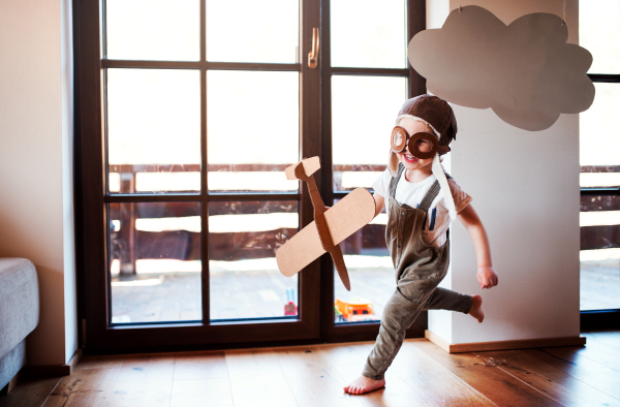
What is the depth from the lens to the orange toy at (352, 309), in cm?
186.7
